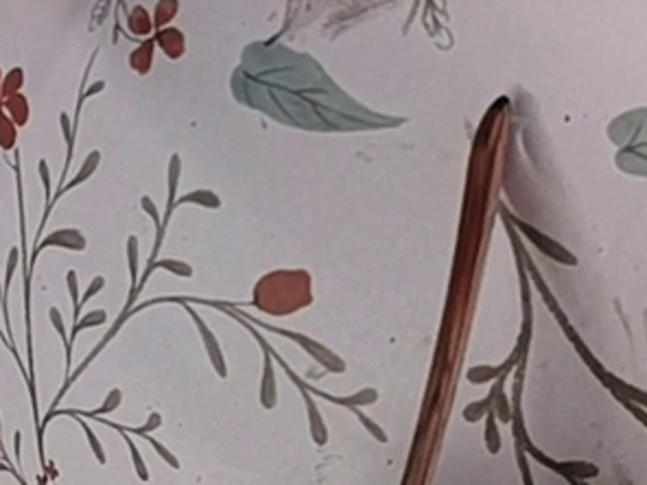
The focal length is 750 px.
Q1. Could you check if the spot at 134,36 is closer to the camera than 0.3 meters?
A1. yep

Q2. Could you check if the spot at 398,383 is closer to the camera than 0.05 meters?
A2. nope

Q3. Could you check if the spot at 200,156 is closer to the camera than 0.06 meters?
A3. nope

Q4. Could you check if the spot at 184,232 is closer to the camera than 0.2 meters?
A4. yep

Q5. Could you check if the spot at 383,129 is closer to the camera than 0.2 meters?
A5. yep

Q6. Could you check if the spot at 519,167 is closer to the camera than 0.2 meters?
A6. yep

